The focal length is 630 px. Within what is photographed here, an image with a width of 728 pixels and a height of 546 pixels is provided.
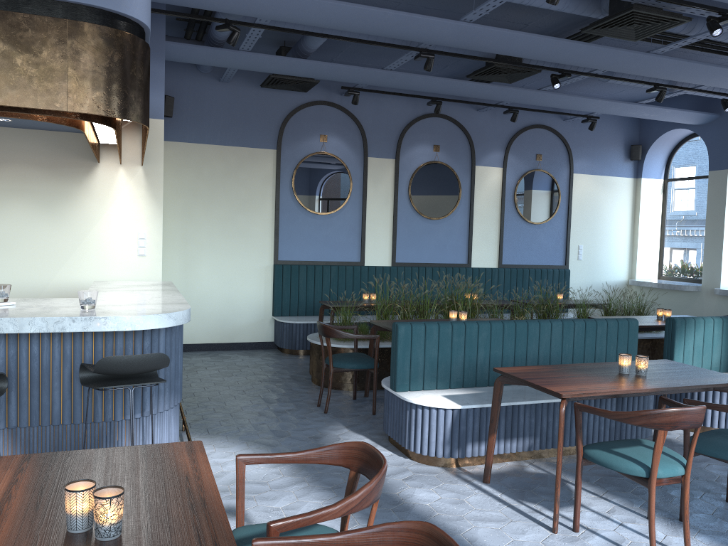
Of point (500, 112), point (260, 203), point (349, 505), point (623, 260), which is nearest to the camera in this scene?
point (349, 505)

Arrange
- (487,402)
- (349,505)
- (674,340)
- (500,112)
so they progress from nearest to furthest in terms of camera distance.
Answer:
(349,505), (487,402), (674,340), (500,112)

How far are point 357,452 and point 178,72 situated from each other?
6792 millimetres

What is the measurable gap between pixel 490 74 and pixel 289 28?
2.47 metres

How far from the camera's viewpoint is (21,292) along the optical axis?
605 cm

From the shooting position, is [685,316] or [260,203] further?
[260,203]

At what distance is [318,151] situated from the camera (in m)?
8.61

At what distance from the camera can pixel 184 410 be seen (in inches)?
216

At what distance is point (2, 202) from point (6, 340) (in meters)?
3.12

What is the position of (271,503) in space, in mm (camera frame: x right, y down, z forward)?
(-534, 1339, 3660)

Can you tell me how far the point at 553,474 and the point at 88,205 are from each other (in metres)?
4.88

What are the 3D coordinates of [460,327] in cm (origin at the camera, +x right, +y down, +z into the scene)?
(72, 40, 469)

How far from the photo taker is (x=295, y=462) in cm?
244

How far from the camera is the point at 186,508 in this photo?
1841 mm

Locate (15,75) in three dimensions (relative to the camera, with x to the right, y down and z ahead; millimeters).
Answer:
(-1871, -1059, 3383)

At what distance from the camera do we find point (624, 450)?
10.9 feet

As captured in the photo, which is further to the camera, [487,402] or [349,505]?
[487,402]

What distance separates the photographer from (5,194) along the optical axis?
5.94 metres

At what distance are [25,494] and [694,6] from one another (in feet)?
18.0

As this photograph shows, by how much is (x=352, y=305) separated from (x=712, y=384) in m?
4.26

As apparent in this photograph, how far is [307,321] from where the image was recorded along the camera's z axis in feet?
26.5

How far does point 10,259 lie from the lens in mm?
5995

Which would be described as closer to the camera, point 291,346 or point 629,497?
point 629,497
